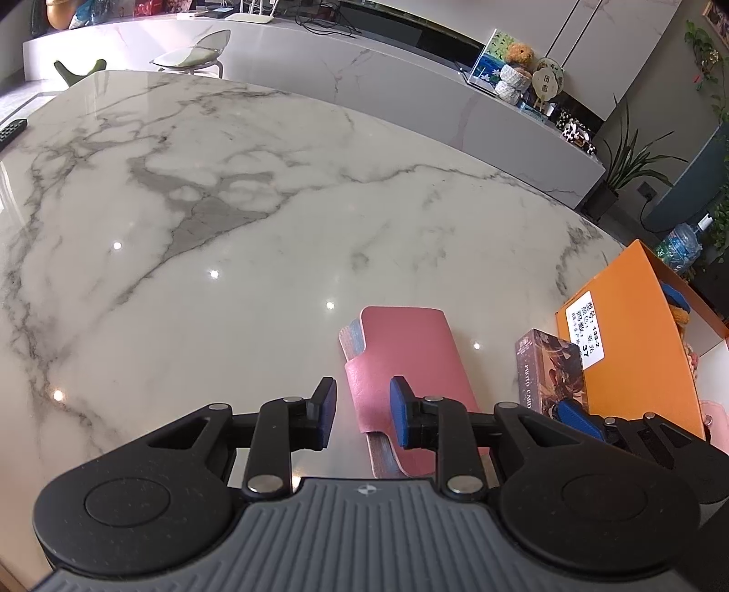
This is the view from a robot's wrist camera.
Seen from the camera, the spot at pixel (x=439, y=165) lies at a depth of 0.39 metres.
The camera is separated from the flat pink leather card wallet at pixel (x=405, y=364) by 0.19 metres.
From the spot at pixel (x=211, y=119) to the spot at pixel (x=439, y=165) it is 0.28 metres.
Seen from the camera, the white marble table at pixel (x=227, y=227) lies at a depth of 0.24 metres.
